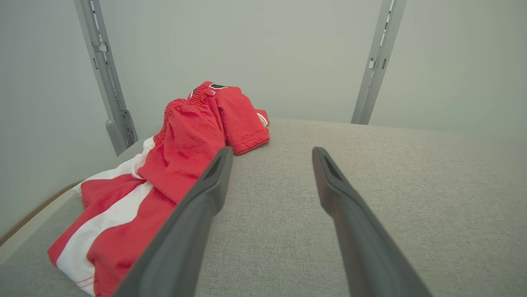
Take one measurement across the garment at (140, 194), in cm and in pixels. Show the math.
Real span ≈ 34.7 cm
Edge pixels: (62, 271), (242, 94)
Apparent span = √((242 − 62)² + (271 − 94)²) = 252 px
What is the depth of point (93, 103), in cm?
66.1
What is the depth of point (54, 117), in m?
0.529
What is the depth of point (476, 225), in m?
0.241
